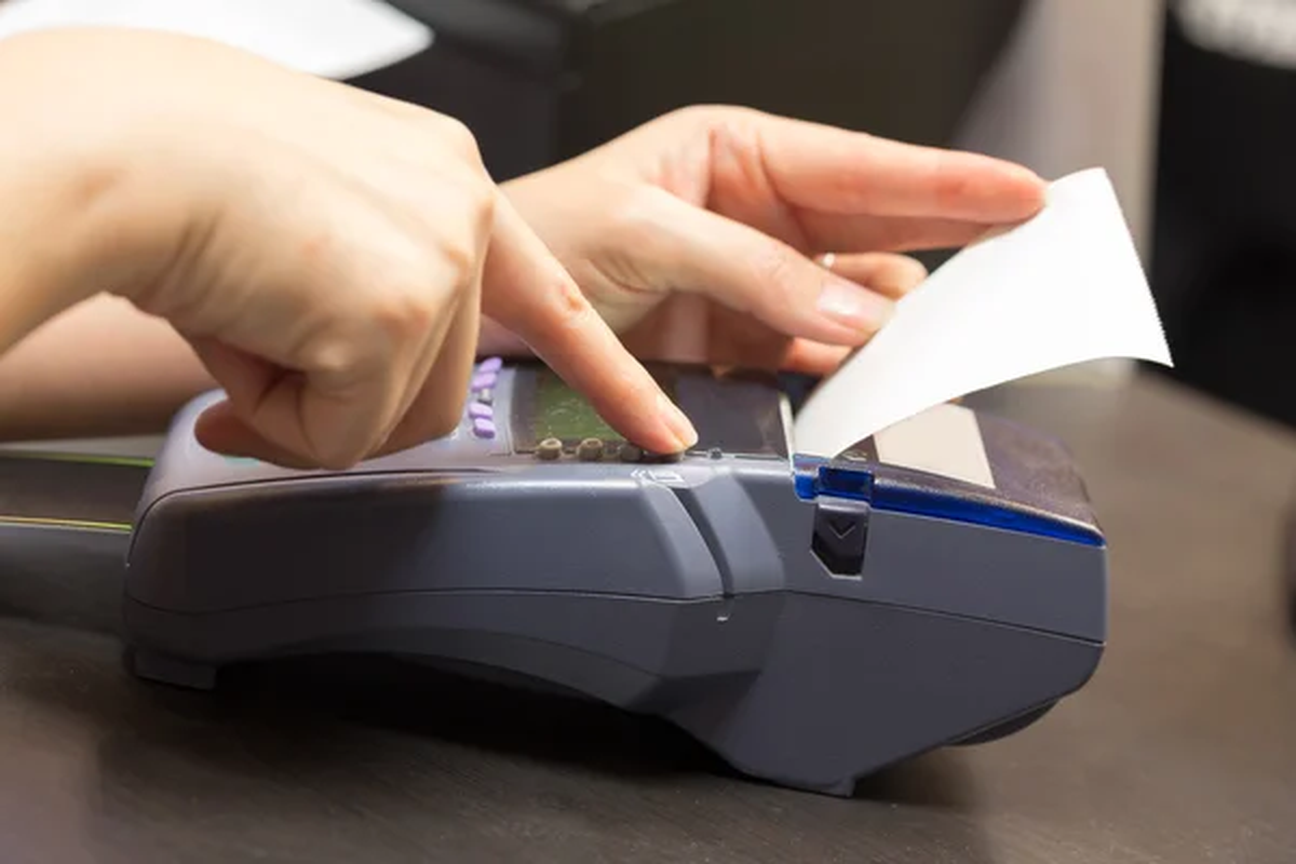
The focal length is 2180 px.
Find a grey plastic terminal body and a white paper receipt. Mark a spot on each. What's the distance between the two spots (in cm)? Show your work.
Grey plastic terminal body: pixel (644, 584), depth ≈ 43.8 cm
White paper receipt: pixel (999, 320), depth ≈ 45.8 cm
Difference in the image plane ≈ 9.2 cm
Depth difference = 45.8 - 43.8 = 2.0 cm
Distance = √(difference in the image plane² + depth difference²) = √(9.2² + 2.0²) = 9.4 cm
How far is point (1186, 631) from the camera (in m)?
0.56
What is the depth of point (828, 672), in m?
0.45
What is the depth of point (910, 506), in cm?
44.1
